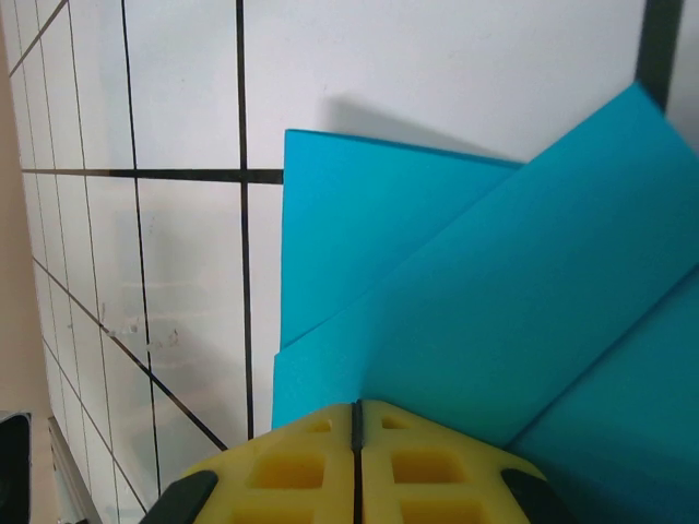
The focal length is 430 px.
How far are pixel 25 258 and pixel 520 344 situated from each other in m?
0.634

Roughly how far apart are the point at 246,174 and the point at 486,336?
0.086m

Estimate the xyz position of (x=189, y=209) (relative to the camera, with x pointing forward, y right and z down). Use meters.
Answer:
(0.158, -0.058, -0.021)

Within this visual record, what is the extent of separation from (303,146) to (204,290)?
0.084m

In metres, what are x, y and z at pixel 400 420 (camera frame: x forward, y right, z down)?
(0.080, 0.009, 0.028)

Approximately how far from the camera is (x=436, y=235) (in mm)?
70

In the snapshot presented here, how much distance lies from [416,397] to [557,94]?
2.16 inches

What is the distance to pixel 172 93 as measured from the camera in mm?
157

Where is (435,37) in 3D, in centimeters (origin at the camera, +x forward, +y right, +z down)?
(7.4, 1.5, -4.0)

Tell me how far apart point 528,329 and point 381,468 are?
30mm

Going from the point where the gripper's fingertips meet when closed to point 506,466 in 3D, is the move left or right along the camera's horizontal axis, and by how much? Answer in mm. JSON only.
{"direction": "right", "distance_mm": 21}

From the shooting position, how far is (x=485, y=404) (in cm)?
7.0

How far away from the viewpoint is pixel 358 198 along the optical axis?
0.083 metres

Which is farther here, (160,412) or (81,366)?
(81,366)

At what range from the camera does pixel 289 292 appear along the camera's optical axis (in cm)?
10.3

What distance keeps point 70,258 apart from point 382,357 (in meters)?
0.345

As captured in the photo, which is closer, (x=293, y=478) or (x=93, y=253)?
(x=293, y=478)

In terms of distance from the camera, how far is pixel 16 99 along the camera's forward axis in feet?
1.494

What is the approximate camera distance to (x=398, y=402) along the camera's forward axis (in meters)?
0.083

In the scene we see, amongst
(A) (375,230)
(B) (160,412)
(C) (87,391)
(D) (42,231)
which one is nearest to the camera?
(A) (375,230)

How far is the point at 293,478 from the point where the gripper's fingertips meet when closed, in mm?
25

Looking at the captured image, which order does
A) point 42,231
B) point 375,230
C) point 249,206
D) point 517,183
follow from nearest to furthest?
1. point 517,183
2. point 375,230
3. point 249,206
4. point 42,231

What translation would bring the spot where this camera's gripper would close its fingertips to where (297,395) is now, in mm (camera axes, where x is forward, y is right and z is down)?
(12, -15, -3)

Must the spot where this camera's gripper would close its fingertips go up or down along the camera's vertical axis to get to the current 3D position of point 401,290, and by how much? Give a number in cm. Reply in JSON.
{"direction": "up", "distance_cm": 3.0}

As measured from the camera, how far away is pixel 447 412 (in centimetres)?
7.5

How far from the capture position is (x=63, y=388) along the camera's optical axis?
45.3 cm
